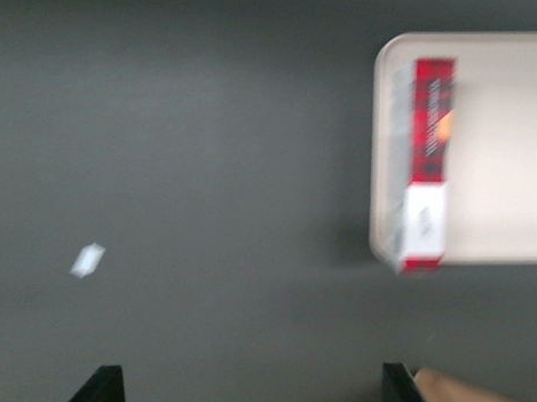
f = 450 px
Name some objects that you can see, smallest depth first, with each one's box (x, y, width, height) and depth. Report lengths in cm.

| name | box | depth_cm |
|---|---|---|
| red and white box | [371, 57, 85, 216] | 44.4 |
| small white paper piece | [403, 183, 44, 75] | 44.9 |
| small white paper piece | [70, 243, 35, 35] | 56.1 |

